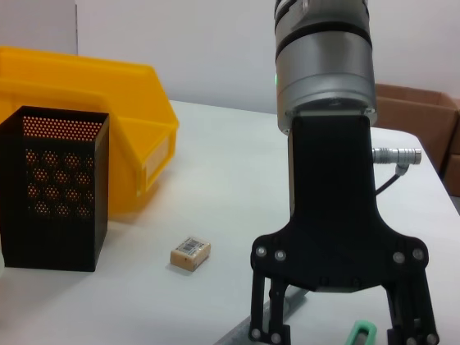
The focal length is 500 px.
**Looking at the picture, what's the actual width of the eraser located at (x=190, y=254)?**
about 33mm

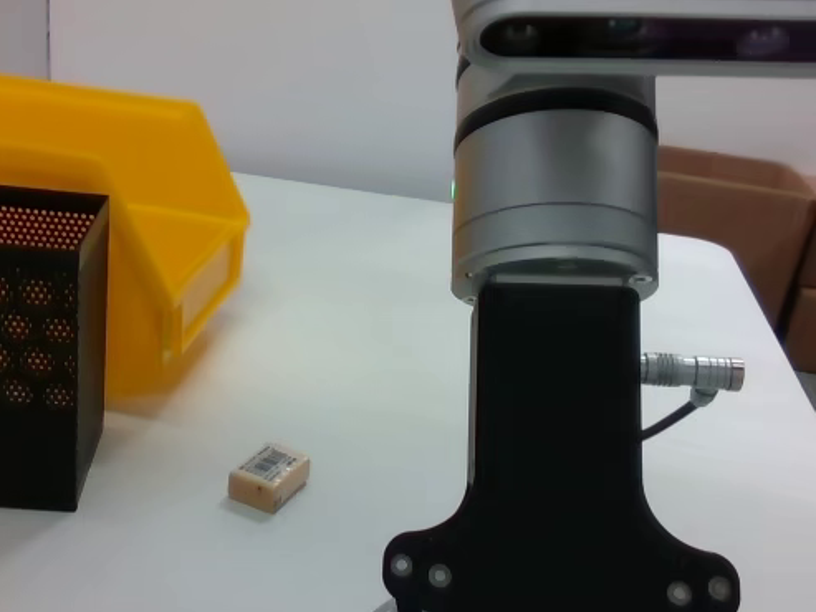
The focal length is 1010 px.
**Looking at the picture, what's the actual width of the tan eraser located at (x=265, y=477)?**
about 33mm

